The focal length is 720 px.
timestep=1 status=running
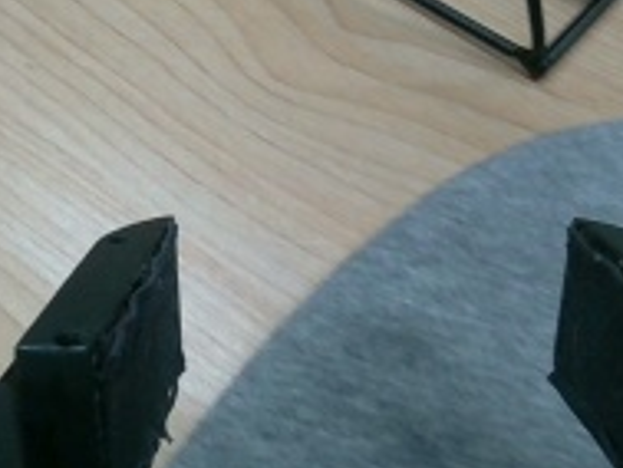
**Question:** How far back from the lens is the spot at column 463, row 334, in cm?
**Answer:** 13.9

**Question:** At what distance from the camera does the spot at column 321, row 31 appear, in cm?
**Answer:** 18.7

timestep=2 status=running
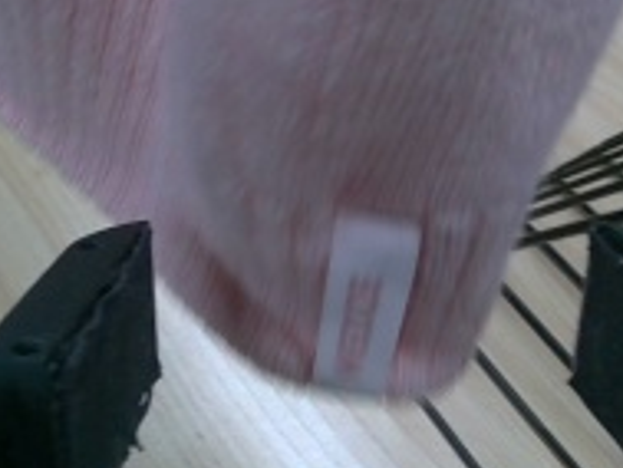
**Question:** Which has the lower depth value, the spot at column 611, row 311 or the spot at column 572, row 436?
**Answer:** spot at column 611, row 311

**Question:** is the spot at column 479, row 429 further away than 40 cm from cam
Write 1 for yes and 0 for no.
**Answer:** 0

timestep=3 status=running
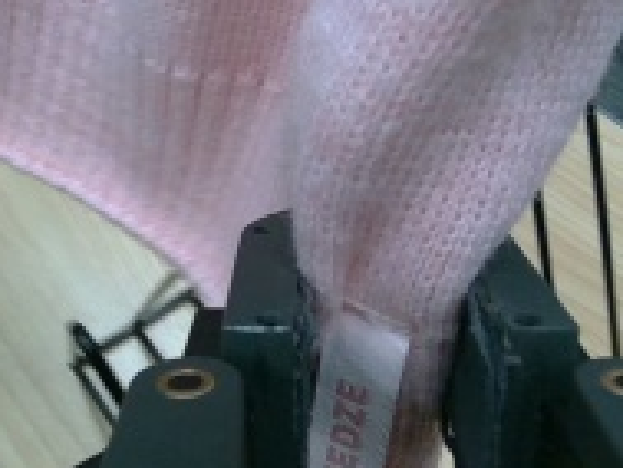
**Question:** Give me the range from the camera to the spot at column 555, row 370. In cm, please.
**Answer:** 7.6

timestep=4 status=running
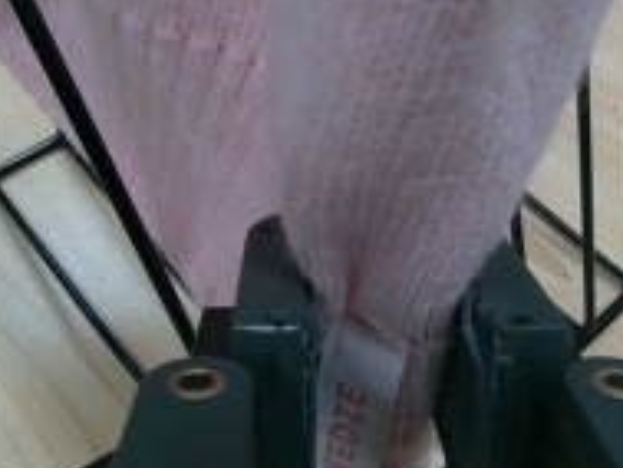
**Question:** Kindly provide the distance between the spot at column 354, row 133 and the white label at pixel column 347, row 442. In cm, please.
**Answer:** 4.4

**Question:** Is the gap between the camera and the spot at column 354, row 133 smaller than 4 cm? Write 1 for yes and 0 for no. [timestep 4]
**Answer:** 0

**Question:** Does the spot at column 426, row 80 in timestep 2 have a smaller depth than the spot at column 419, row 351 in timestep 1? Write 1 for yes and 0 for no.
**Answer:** 1

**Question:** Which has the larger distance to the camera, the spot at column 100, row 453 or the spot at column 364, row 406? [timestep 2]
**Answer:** spot at column 364, row 406

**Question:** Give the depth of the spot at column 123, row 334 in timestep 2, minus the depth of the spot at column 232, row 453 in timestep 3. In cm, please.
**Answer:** 2.1

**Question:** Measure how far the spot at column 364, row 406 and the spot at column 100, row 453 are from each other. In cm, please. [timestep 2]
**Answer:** 22.8

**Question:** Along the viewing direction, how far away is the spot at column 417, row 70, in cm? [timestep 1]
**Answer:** 18.0

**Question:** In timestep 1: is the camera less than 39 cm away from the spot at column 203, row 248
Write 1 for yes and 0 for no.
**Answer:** 1

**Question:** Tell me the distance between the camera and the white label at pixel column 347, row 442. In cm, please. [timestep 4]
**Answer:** 9.5

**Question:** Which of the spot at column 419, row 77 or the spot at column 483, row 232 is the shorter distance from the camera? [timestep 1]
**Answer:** spot at column 483, row 232

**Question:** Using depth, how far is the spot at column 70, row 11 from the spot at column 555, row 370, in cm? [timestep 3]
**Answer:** 10.9

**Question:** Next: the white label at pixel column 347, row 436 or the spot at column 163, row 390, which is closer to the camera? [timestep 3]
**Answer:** spot at column 163, row 390

